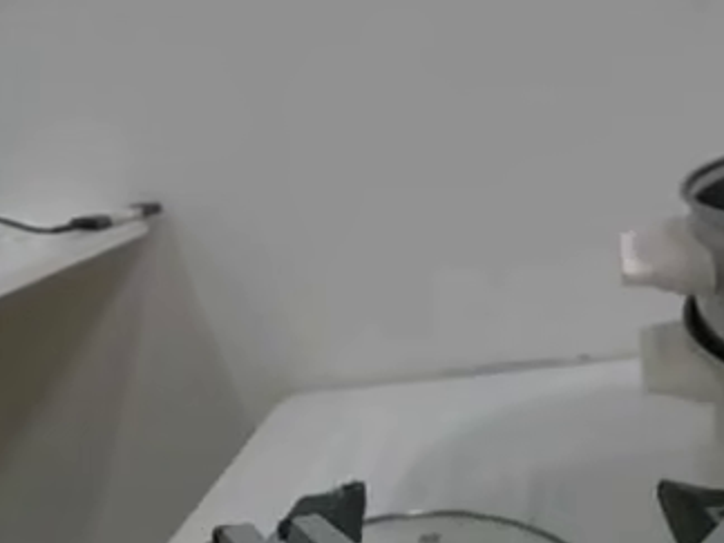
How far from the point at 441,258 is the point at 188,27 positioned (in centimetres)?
32.2

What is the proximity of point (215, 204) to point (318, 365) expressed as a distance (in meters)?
0.20

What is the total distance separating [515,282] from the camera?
718mm

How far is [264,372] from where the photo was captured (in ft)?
2.68

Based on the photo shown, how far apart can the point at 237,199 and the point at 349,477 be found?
316mm

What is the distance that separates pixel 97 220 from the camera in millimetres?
754

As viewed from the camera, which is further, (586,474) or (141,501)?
(141,501)

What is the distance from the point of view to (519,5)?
2.129 feet

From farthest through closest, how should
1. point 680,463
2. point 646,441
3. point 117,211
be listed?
point 117,211
point 646,441
point 680,463

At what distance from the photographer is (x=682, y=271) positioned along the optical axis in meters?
0.34

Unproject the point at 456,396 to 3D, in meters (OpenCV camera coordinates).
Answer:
(0.093, 0.122, 0.705)

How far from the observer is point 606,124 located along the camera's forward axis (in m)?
0.65

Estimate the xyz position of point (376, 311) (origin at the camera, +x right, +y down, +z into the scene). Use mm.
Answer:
(18, 42, 766)

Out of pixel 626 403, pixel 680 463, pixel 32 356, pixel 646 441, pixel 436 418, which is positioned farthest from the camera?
pixel 32 356

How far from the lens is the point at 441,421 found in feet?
2.18

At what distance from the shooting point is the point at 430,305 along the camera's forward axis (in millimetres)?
748

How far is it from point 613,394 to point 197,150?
1.539 ft

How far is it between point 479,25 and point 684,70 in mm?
187

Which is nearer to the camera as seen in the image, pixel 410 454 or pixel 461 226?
pixel 410 454

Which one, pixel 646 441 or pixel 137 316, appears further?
pixel 137 316

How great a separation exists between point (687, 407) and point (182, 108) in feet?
1.81

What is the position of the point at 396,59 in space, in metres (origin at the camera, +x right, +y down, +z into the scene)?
(0.035, -0.194, 0.693)

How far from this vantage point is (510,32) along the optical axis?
657 millimetres
